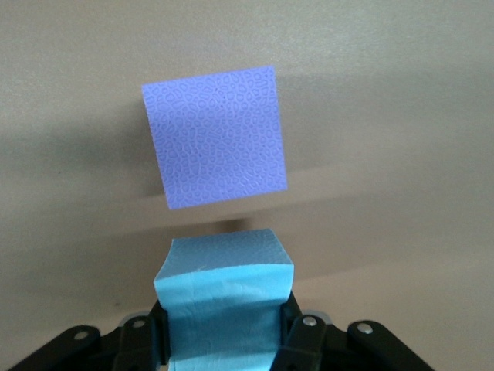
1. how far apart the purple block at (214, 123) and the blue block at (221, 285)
Around 70 mm.
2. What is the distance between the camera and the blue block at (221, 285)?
Approximately 130 mm.
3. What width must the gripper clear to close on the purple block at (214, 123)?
55 mm
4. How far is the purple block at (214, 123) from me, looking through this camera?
About 127 mm.
